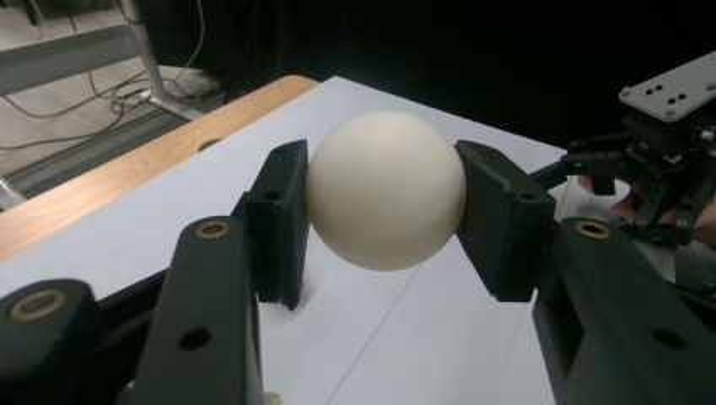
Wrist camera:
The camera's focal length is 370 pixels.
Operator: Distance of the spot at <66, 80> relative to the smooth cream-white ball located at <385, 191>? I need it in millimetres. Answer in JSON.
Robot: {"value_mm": 2705}
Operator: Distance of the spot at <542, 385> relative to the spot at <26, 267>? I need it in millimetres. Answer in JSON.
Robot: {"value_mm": 423}
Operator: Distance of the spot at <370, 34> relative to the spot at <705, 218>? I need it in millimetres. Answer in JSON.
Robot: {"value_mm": 1294}
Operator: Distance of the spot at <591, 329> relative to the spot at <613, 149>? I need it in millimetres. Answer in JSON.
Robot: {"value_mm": 363}
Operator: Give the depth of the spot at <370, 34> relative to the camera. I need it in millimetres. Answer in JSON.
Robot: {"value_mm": 1382}
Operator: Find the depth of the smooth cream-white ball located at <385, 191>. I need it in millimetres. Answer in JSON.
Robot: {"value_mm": 90}
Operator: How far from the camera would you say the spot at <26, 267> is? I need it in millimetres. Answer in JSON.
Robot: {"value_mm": 309}
